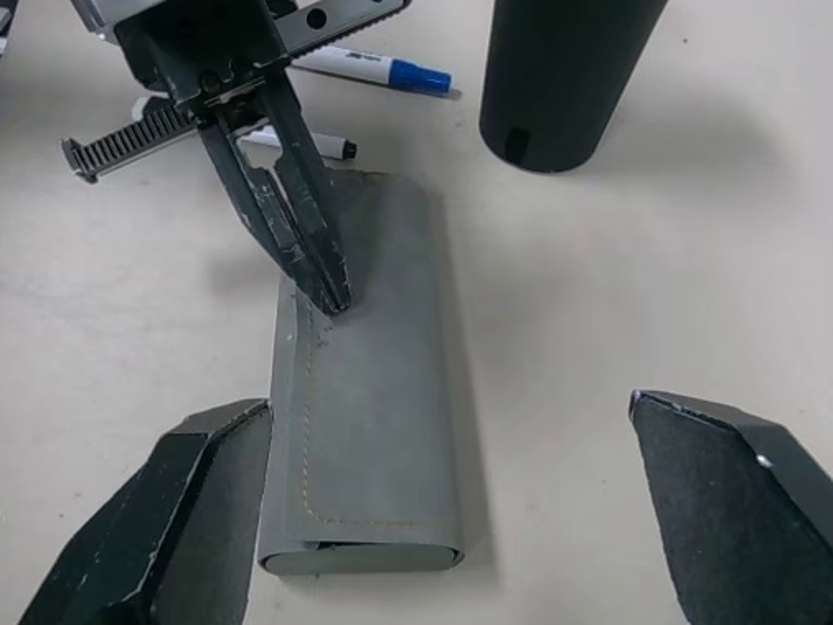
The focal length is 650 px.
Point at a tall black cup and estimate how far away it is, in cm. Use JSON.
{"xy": [574, 15], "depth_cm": 23.1}
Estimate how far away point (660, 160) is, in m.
0.298
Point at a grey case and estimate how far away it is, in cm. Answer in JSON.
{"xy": [362, 455], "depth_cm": 18.5}
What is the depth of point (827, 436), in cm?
22.5
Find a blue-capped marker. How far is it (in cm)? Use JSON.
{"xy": [383, 70], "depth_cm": 32.0}
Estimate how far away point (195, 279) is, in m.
0.255
